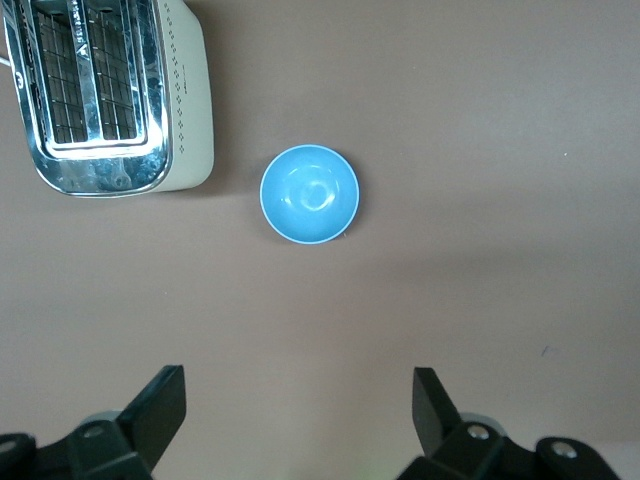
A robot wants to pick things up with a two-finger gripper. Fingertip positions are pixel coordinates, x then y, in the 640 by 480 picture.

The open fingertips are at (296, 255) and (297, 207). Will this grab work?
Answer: Yes

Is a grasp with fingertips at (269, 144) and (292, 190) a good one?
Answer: Yes

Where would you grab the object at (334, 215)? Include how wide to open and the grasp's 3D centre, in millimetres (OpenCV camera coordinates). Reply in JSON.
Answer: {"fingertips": [[303, 249], [310, 195]], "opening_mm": 80, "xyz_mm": [-23, -31, 564]}

